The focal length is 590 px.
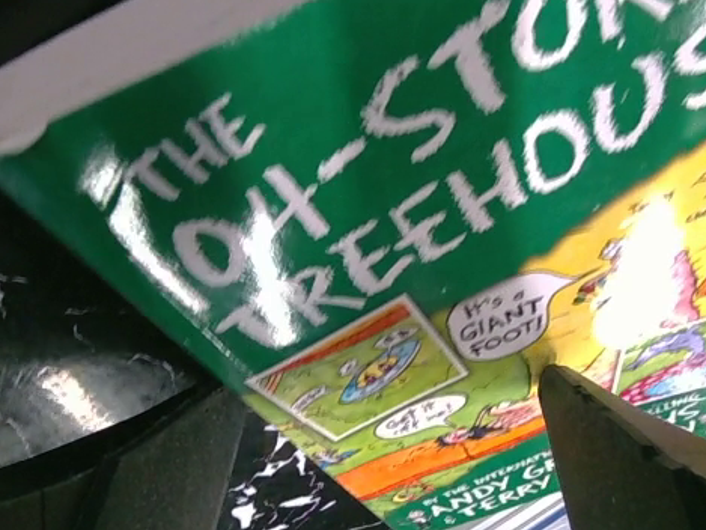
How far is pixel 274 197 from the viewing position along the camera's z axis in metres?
0.096

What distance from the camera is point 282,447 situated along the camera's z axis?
7.09 inches

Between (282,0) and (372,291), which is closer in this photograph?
(282,0)

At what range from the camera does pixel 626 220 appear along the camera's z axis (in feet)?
0.353

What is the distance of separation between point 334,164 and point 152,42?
30 millimetres

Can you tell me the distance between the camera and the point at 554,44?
79mm

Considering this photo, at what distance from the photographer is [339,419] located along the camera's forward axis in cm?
13.2

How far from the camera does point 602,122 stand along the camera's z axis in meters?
0.090

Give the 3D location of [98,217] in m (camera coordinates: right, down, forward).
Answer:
(-0.038, -0.007, 0.091)

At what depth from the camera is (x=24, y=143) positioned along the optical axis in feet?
0.257

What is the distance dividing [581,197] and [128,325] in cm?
9.6

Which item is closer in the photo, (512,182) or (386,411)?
(512,182)

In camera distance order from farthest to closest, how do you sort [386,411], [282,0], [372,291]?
[386,411] → [372,291] → [282,0]

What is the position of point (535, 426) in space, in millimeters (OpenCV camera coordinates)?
(51, 45, 158)

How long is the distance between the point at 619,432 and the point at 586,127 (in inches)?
1.98

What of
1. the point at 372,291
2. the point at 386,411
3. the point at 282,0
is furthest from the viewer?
the point at 386,411

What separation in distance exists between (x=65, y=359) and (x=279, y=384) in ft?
0.151

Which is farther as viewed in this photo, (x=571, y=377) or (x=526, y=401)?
(x=526, y=401)

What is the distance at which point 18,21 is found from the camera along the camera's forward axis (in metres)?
0.090

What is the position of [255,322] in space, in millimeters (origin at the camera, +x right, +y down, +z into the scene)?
(-18, 11, 110)

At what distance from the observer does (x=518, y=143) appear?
3.54 inches
